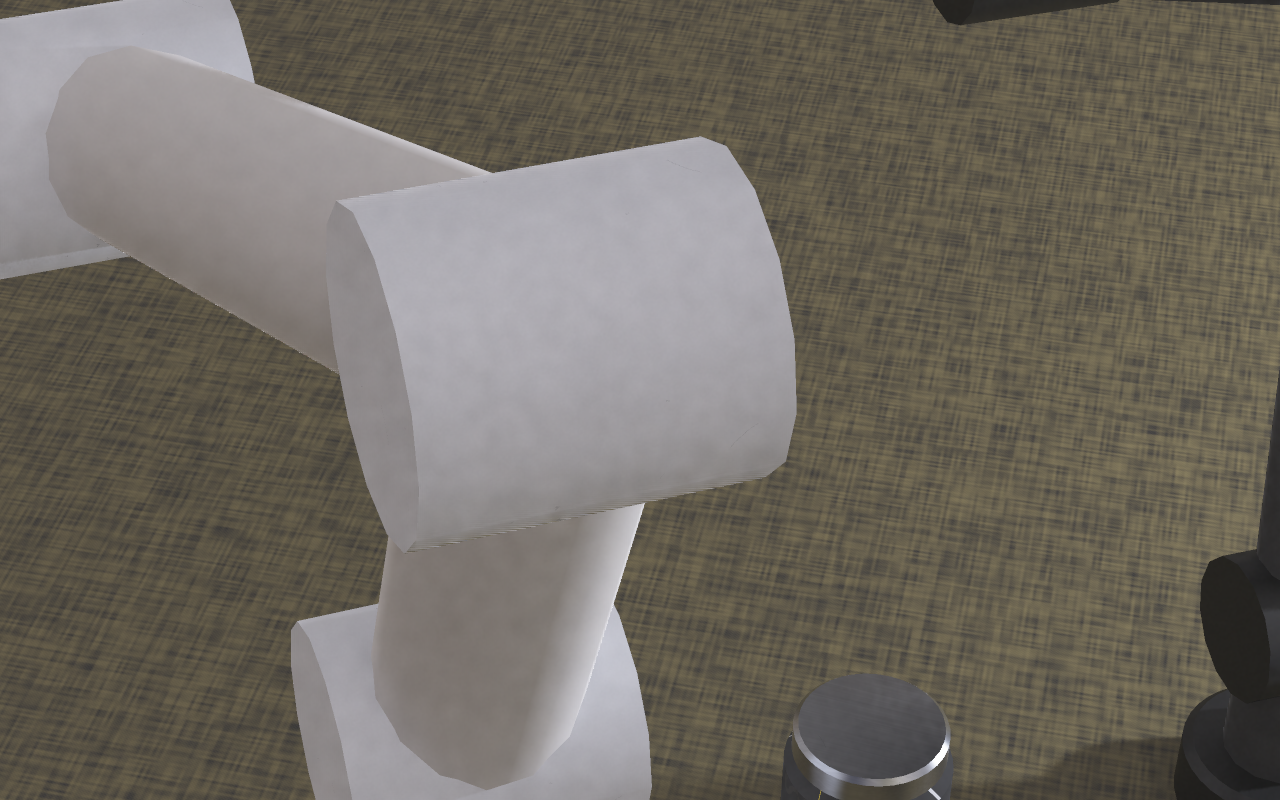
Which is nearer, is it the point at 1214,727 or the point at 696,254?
the point at 696,254

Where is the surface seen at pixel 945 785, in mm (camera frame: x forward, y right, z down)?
(1135, 122, 154)

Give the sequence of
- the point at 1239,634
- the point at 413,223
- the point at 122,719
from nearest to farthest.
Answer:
the point at 413,223, the point at 1239,634, the point at 122,719

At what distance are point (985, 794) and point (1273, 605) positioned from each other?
0.174 meters

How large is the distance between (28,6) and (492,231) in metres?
1.096

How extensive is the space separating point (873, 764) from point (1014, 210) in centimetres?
57.8

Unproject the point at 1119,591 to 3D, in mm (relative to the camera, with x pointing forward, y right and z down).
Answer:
(1373, 232, 93)

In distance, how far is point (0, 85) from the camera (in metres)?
1.060

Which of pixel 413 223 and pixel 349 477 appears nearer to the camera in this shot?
pixel 413 223

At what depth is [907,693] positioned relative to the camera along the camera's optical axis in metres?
1.149

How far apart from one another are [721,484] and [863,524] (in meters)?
0.609

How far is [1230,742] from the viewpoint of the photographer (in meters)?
1.237

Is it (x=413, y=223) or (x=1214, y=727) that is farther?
(x=1214, y=727)

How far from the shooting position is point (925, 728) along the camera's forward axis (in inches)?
44.63

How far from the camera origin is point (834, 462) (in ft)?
4.740

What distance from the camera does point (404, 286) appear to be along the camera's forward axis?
743 mm

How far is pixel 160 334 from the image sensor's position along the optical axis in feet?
4.977

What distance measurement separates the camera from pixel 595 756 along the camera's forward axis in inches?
39.16

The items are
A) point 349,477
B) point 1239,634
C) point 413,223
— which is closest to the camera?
point 413,223

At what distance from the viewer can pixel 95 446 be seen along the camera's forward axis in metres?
1.443

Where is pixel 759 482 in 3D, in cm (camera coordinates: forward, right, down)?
(143.1, 6.0, 4.2)

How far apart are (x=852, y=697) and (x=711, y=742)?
0.510 feet
